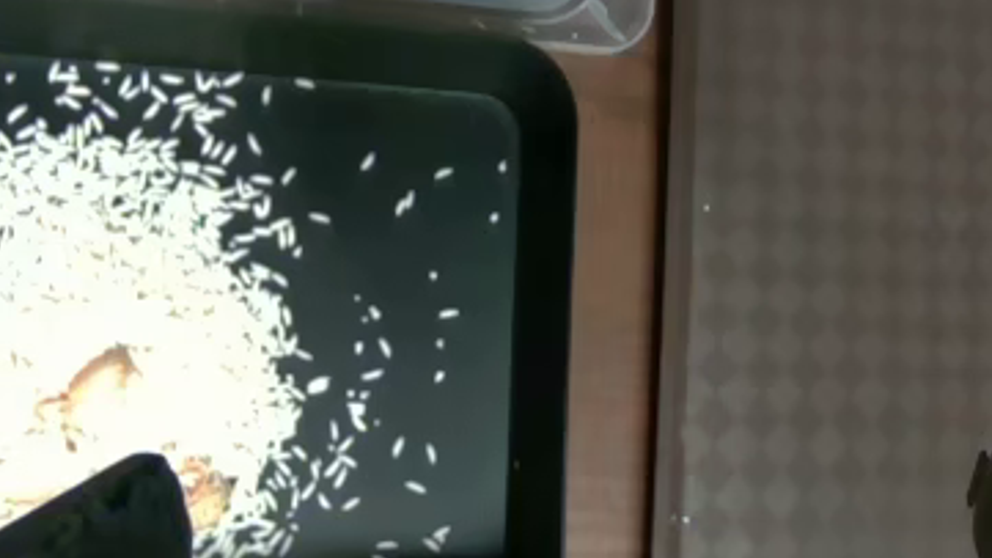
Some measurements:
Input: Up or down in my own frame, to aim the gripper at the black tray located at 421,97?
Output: down
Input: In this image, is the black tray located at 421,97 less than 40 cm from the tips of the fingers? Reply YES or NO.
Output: YES
